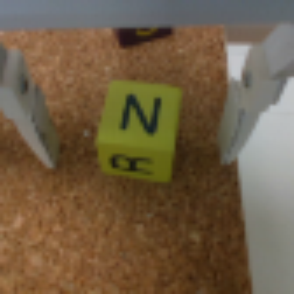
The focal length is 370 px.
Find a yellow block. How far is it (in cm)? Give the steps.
Position in the image: (138, 134)
Opposite edges: (131, 174), (142, 87)
Size in the image = √((142 − 131)² + (174 − 87)²) = 88 px
Physical size ≈ 4.1 cm
Distance from the camera = focal length × physical size / size in the image = 370 × 4.1 / 88 = 17.2 cm
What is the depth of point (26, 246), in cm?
16.9
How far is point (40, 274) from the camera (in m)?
0.162
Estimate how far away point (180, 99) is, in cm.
17.0
